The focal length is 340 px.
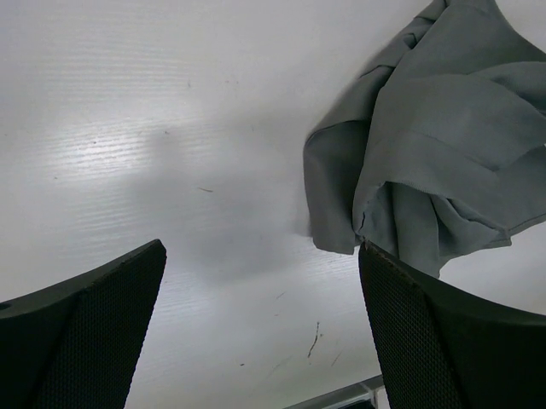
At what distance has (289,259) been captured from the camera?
32.9 cm

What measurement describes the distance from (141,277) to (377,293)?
0.279 ft

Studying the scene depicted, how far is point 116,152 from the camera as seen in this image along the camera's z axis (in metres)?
0.267

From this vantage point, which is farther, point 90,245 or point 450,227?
point 450,227

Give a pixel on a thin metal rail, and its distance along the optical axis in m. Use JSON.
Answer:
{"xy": [349, 394], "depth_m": 0.377}

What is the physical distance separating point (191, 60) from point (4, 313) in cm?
24.9

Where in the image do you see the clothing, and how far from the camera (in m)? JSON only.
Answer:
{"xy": [444, 145], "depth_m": 0.272}

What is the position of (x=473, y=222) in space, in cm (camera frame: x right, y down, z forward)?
(18.1, 1.4, 30.0)

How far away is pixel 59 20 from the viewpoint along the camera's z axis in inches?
9.53

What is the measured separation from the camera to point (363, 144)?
1.045 ft

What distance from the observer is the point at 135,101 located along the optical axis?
0.871ft

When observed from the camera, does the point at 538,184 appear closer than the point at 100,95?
No

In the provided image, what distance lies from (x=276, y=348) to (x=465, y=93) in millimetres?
289

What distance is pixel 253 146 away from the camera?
0.984ft

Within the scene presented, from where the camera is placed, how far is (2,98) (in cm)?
23.9

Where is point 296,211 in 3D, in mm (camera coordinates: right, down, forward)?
(22, 4, 323)

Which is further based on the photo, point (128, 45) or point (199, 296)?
point (199, 296)

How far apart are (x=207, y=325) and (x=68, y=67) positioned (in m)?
0.243

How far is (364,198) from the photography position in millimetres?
273
